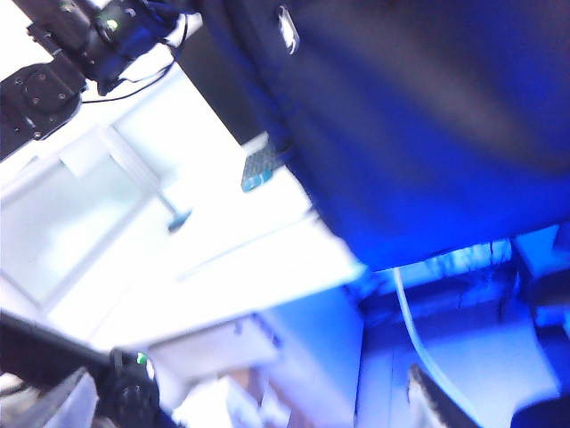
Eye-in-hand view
So which is further, the point at column 529, row 42 or the point at column 271, row 320?
A: the point at column 271, row 320
B: the point at column 529, row 42
Answer: A
What's the distance to the point at column 265, row 386 from the camera position?
A: 105.6 cm
B: 22.0 cm
C: 48.2 cm
Answer: A
For the point at column 139, row 292 and the point at column 504, row 292, whose distance to the camera is larger?
A: the point at column 139, row 292
B: the point at column 504, row 292
Answer: B
How far into the scene is the point at column 159, row 328, counting from the camera?
A: 128.5 cm
B: 88.9 cm
C: 185.8 cm
Answer: B
Checking: how far is the point at column 123, row 201 from my camera right now?
A: 68.1 cm
B: 134.1 cm
Answer: B
